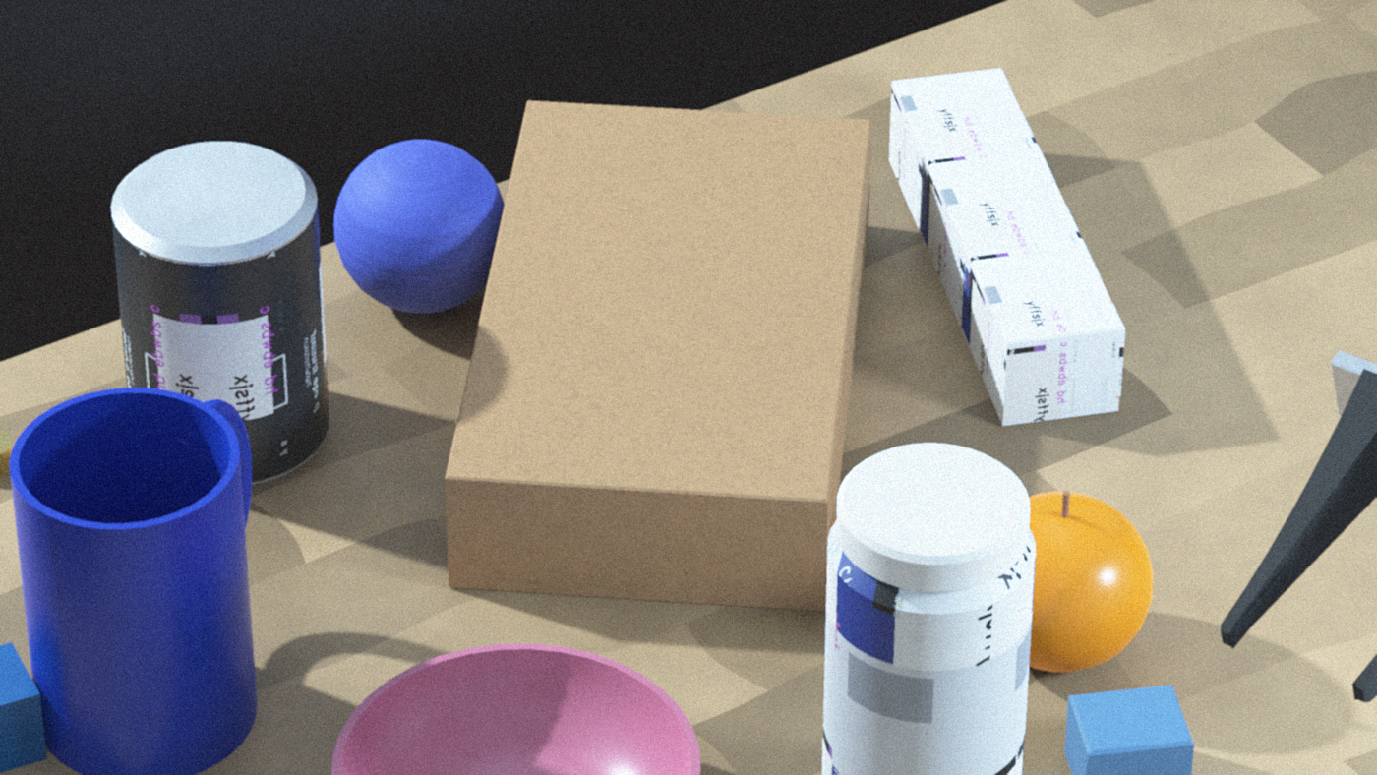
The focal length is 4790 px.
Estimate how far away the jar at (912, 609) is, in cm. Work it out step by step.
Real span ≈ 6.6 cm
Opposite edges: (826, 607), (1030, 613)
Span in pixels = √((1030 − 826)² + (613 − 607)²) = 204 px
Distance from the camera = focal length × real span ÷ span in pixels = 4790 × 6.6 ÷ 204 = 155.0 cm
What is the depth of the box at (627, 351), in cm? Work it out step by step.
Real span ≈ 13.8 cm
Opposite edges: (475, 342), (852, 366)
Span in pixels = √((852 − 475)² + (366 − 342)²) = 378 px
Distance from the camera = focal length × real span ÷ span in pixels = 4790 × 13.8 ÷ 378 = 174.9 cm
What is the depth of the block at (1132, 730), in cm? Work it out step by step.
Real span ≈ 4.2 cm
Opposite edges: (1066, 730), (1188, 730)
Span in pixels = 1188 − 1066 = 122 px
Distance from the camera = focal length × real span ÷ span in pixels = 4790 × 4.2 ÷ 122 = 164.9 cm
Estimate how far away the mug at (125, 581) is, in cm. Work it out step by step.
Real span ≈ 7.5 cm
Opposite edges: (23, 584), (248, 579)
Span in pixels = √((248 − 23)² + (584 − 579)²) = 225 px
Distance from the camera = focal length × real span ÷ span in pixels = 4790 × 7.5 ÷ 225 = 159.7 cm
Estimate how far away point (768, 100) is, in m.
1.969
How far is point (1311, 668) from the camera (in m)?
1.687
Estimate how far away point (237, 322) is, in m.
1.715
